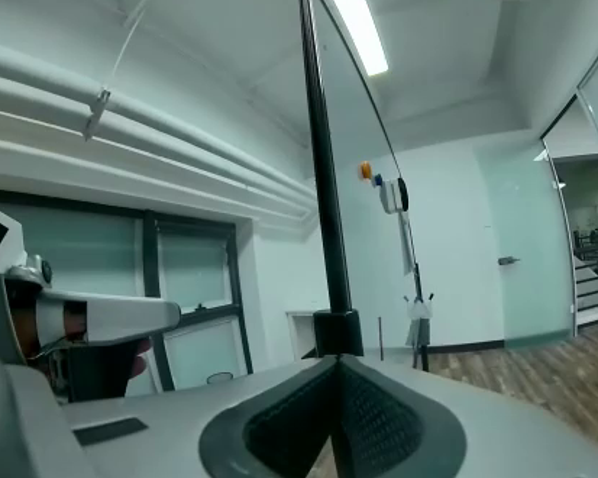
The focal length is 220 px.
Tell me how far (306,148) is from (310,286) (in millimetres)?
2139

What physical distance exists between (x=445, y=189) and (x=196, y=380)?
3238 mm

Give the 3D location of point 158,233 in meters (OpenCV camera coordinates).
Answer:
(-1.205, -0.050, 1.774)

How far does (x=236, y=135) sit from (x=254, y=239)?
1104mm

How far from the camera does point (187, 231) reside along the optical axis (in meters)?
2.007

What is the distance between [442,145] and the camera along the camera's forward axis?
218.0 centimetres

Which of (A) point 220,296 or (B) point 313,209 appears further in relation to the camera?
(B) point 313,209

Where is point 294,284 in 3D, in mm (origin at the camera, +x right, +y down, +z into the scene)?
(-63, 586, 2794)

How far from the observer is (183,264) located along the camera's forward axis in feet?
6.334

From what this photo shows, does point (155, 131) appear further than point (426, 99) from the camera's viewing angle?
No

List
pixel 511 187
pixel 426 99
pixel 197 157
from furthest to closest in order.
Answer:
pixel 426 99 → pixel 511 187 → pixel 197 157

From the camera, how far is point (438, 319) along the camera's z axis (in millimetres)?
2086

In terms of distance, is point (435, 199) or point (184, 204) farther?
point (435, 199)

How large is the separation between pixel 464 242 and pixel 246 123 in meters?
2.772

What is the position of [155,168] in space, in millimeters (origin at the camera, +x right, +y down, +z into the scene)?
(-1078, -520, 1507)

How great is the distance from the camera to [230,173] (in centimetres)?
173.4

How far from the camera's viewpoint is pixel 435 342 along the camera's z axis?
2.081 metres

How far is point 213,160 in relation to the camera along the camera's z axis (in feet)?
5.143

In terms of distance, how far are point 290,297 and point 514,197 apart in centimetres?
288.5

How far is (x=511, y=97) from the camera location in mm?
1716

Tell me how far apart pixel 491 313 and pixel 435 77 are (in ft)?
9.953

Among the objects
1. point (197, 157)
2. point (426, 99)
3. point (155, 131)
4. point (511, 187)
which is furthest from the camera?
point (426, 99)

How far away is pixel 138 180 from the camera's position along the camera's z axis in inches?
55.36
